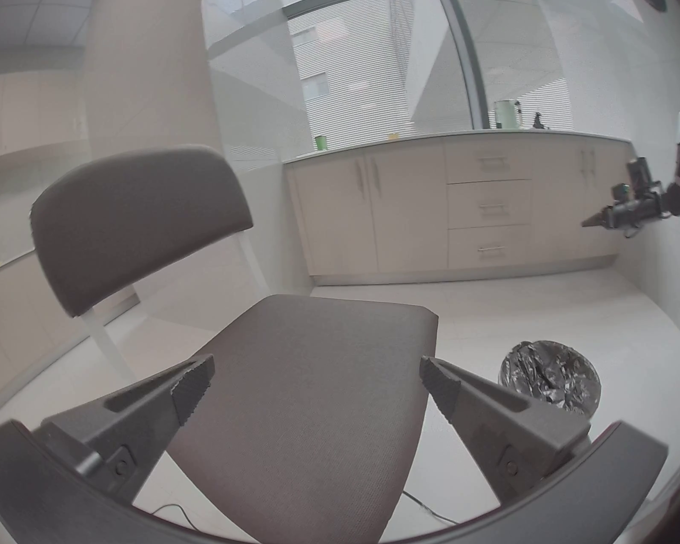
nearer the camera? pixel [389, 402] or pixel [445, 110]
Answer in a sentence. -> Weighing pixel [389, 402] against pixel [445, 110] for camera distance, the nearer is pixel [389, 402].
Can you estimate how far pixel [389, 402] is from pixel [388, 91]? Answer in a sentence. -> Pixel [389, 402] lies at a distance from pixel [388, 91] of about 168.1cm.
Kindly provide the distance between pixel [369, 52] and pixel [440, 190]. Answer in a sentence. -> Pixel [369, 52] and pixel [440, 190] sit about 112.9cm from each other.
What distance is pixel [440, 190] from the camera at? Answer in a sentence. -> The range from the camera to pixel [440, 190] is 95.6cm.
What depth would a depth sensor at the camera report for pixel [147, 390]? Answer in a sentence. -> The depth of pixel [147, 390] is 5.2cm.
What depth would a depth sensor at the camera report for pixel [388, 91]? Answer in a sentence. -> The camera depth at pixel [388, 91] is 119.2cm.
